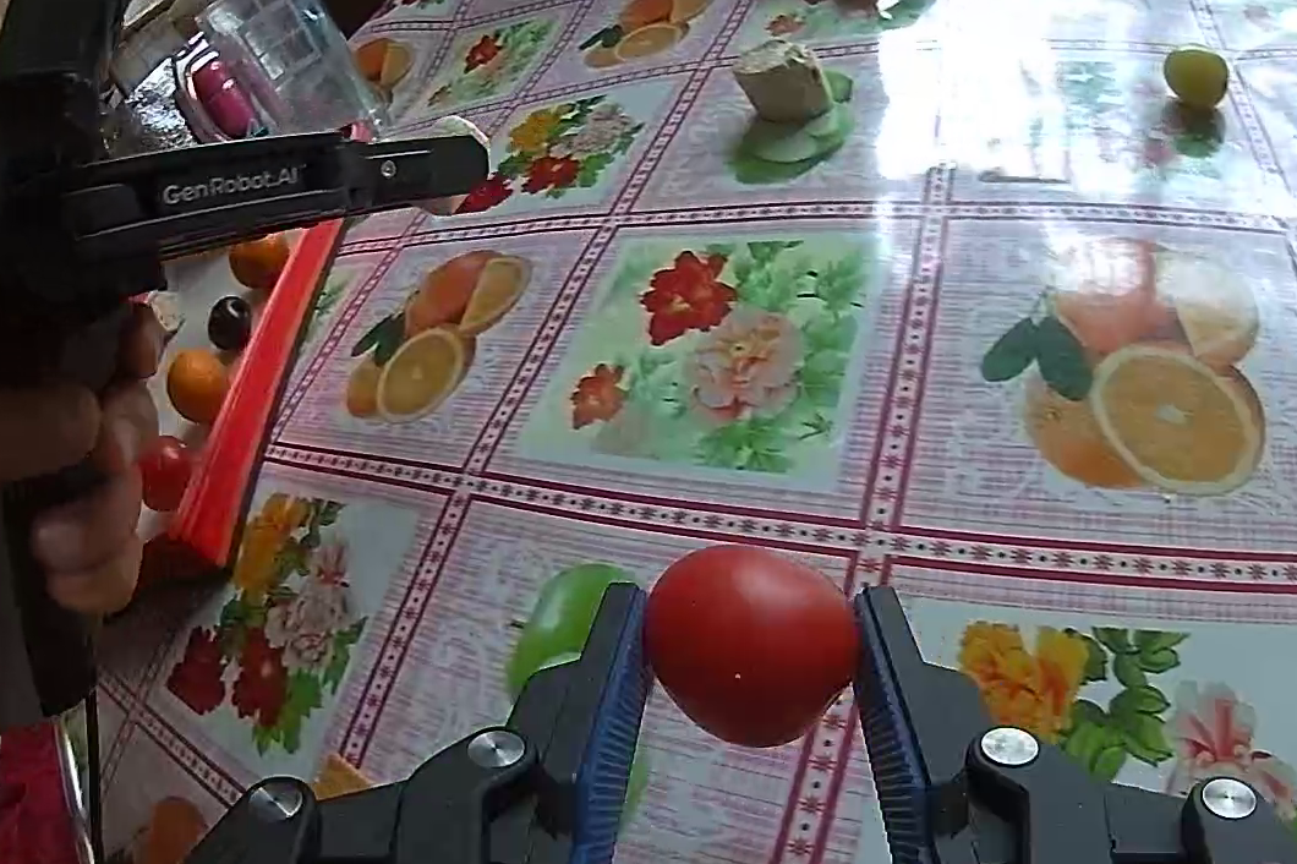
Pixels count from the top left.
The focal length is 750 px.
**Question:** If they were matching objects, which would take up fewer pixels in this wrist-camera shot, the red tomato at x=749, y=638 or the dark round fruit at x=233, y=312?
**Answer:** the dark round fruit

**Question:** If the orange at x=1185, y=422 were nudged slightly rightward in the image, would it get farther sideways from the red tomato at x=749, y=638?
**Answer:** yes

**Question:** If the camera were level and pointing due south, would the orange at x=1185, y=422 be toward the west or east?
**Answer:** west

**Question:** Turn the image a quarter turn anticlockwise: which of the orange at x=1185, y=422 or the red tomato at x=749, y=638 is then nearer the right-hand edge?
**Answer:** the red tomato

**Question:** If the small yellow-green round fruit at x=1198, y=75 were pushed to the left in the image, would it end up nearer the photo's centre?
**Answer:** yes

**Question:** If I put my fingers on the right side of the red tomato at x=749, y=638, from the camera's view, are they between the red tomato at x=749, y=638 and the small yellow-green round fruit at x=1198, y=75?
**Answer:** yes

